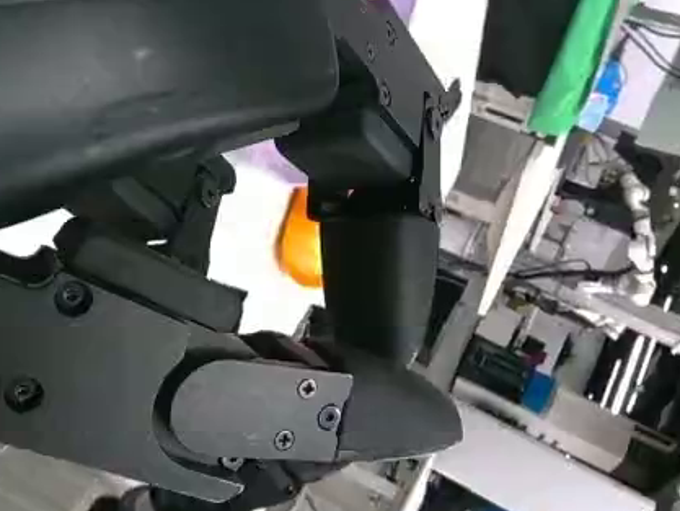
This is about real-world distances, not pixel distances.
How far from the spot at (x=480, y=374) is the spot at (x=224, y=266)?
14 ft
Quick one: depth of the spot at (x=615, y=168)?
7 ft
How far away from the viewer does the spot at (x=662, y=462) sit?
16 ft
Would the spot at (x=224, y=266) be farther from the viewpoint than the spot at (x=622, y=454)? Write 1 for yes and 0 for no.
0
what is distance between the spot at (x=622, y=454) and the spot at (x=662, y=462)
2 ft
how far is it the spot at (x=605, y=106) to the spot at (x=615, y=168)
3 ft
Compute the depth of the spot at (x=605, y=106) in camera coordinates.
4 ft
